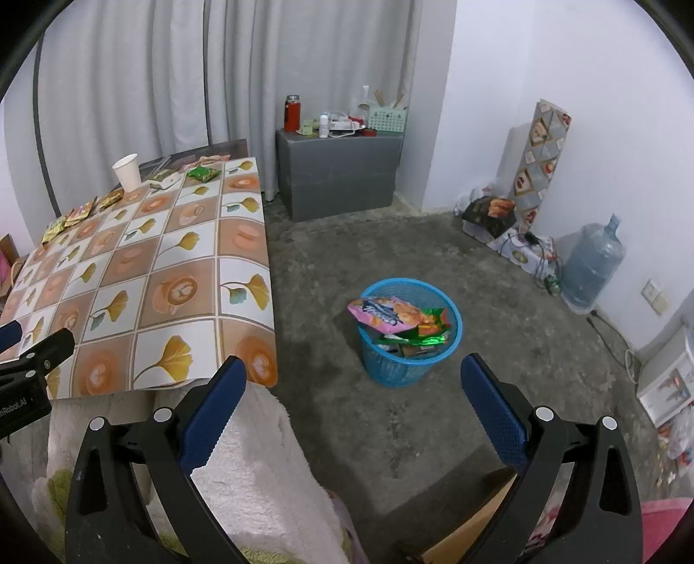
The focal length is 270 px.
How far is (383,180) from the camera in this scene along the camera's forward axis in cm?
126.4

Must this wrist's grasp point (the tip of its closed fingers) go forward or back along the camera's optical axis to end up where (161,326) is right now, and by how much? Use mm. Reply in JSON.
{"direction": "forward", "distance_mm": 94}

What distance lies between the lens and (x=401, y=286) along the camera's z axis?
680 mm

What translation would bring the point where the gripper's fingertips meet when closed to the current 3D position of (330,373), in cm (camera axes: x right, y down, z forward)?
(-7.3, 20.9, 58.1)

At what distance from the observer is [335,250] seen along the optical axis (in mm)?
1090

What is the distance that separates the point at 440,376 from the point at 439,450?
0.225 meters

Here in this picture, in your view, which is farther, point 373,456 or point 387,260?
point 387,260

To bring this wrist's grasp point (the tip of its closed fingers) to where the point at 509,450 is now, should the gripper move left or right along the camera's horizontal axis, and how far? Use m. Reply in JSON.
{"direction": "right", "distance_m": 0.046}

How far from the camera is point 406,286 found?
2.234 ft

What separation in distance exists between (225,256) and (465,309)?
835mm

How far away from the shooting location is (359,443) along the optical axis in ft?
1.896

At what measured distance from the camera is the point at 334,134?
104.1cm

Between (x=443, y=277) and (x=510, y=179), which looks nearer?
(x=443, y=277)

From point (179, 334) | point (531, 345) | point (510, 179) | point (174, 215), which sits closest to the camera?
point (179, 334)

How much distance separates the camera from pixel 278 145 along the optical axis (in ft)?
3.659

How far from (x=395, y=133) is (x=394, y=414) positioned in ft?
3.907

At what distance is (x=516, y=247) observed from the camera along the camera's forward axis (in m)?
1.110

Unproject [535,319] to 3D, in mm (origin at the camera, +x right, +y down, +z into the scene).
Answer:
(729, 140, 904)

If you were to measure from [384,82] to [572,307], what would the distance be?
5.017 ft

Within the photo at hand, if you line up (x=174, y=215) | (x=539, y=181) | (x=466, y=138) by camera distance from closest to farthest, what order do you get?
(x=174, y=215)
(x=539, y=181)
(x=466, y=138)

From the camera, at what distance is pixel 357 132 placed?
108.9 centimetres

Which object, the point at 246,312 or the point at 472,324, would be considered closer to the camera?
the point at 246,312

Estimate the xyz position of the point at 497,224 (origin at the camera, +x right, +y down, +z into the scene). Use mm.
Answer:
(654, -277, 1087)

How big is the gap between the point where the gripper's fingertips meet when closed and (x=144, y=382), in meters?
0.213

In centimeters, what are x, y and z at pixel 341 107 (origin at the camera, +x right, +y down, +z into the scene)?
(-7.8, -94.4, 119.5)

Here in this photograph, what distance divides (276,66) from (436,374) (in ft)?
4.539

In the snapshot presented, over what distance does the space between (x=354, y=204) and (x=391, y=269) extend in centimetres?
44.8
